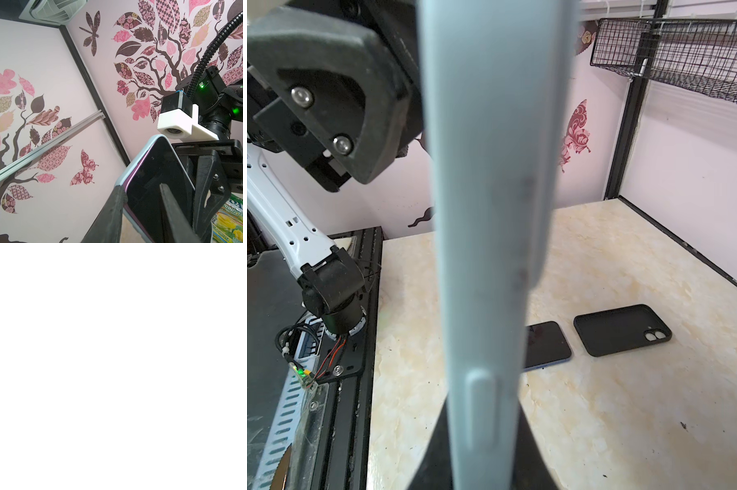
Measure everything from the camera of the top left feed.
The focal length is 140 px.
* **left/right shift for the phone at (155, 189):** Right 1.5 centimeters.
